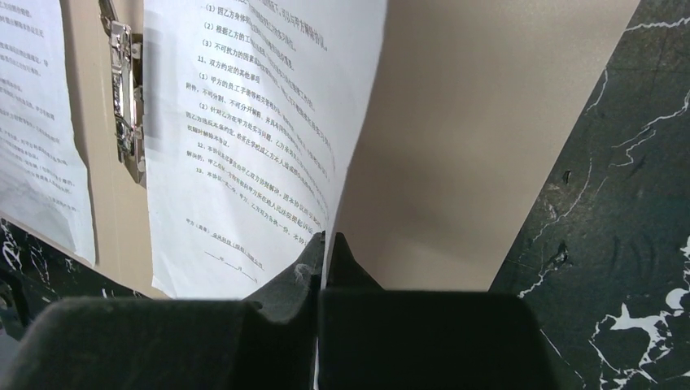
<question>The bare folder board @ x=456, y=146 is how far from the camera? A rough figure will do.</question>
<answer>roughly 153 mm</answer>
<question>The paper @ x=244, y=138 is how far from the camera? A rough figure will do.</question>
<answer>roughly 189 mm</answer>
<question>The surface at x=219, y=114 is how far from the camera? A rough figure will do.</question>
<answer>roughly 190 mm</answer>
